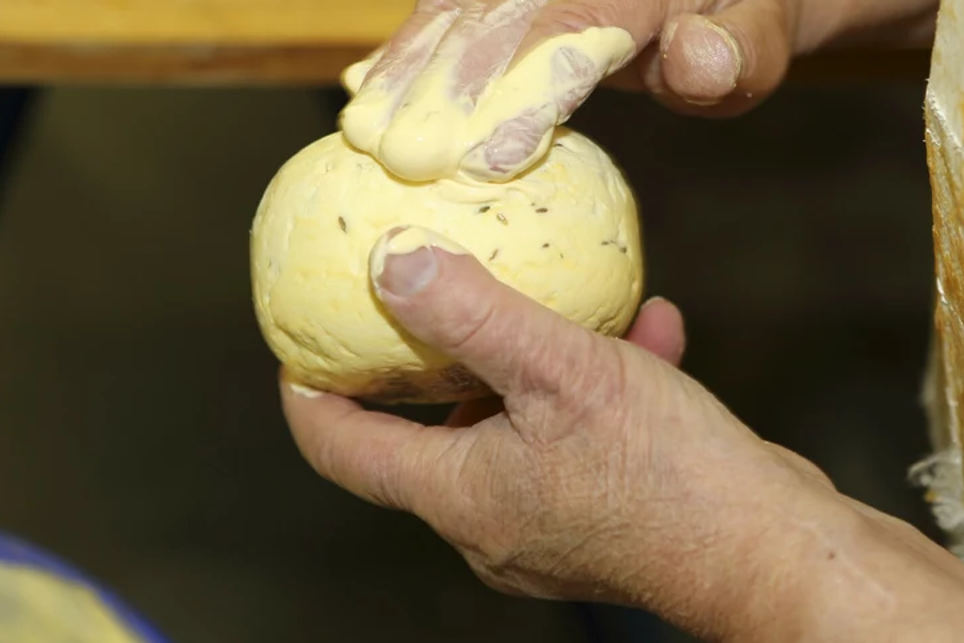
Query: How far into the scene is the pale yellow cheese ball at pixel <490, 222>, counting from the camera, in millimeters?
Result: 577 millimeters
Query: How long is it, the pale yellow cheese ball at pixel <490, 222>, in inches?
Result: 4.5 inches
